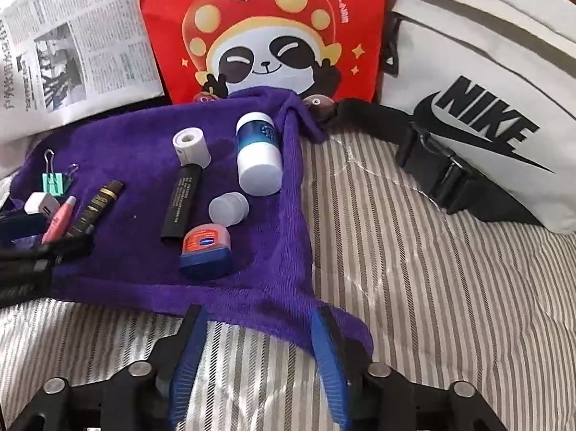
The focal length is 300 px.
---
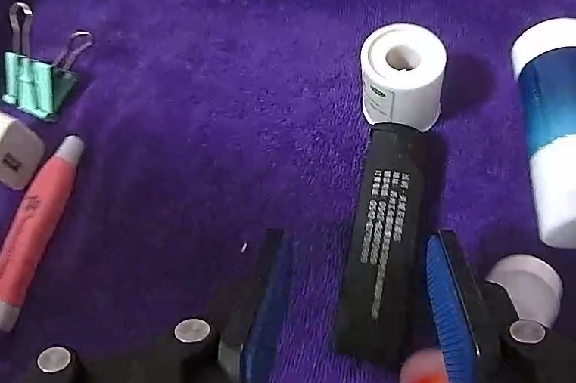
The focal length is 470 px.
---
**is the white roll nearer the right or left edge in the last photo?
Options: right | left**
right

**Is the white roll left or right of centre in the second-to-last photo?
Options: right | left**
left

